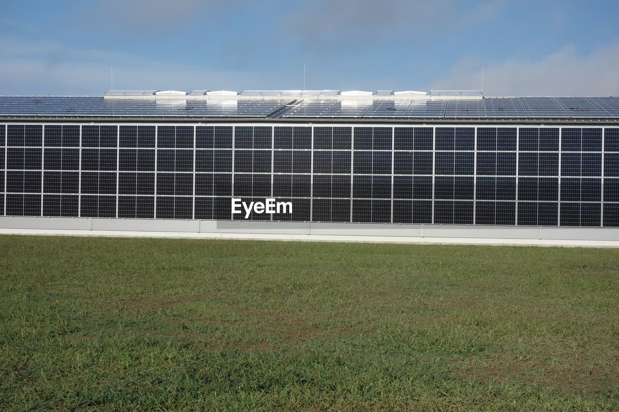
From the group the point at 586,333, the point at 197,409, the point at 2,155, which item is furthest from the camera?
the point at 2,155

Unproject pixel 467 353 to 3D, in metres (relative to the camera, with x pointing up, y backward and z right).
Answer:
(-2.27, -9.14, 2.44)

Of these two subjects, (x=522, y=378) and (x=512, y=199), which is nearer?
(x=522, y=378)

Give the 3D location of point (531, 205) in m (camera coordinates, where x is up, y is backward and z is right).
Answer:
(0.05, -29.00, 10.85)

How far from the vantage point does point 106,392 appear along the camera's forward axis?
7.15m

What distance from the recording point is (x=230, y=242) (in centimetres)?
2728

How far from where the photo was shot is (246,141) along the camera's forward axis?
30.7 metres

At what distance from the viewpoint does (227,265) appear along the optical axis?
63.2 ft

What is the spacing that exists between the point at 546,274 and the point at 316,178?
562 inches

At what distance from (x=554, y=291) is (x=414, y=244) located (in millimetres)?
13348

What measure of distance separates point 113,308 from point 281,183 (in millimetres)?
18683

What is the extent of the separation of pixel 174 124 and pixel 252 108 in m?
4.65

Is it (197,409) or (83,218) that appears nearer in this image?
(197,409)

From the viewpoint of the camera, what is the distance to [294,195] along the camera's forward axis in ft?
99.1

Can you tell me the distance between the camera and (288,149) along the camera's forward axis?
30484mm

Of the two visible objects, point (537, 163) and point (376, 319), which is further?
point (537, 163)

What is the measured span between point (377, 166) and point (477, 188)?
500 centimetres

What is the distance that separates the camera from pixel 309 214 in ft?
98.9

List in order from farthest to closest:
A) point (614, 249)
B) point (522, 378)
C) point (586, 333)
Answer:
point (614, 249)
point (586, 333)
point (522, 378)

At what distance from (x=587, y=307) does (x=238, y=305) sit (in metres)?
7.57

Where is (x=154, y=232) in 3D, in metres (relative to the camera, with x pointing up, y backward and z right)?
(-1.35, -30.73, -8.04)

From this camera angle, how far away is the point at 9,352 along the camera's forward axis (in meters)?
8.62

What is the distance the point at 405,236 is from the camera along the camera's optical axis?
2962 centimetres
